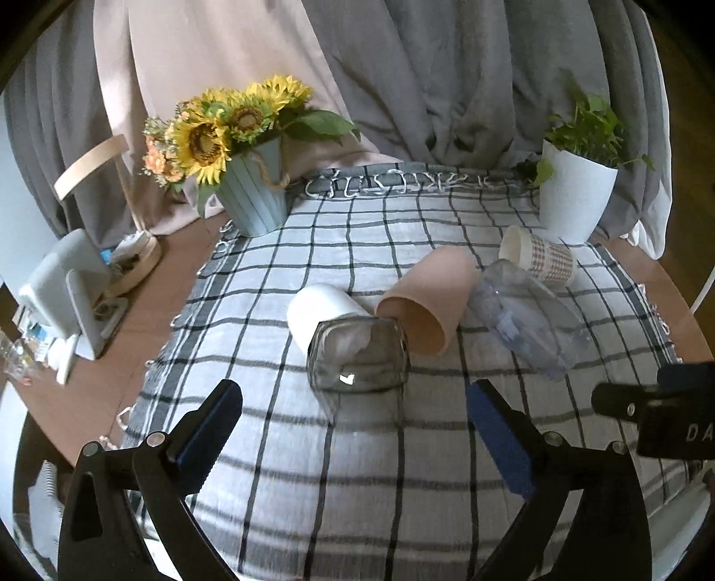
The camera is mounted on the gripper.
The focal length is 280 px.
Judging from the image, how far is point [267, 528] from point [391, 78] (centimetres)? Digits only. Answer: 60.1
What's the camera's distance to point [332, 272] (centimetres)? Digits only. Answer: 35.5
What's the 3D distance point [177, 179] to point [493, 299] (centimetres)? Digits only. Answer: 40.1
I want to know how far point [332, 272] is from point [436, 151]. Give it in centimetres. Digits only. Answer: 33.5
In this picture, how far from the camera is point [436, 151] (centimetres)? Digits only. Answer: 46.0
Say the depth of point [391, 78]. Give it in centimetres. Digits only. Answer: 34.3
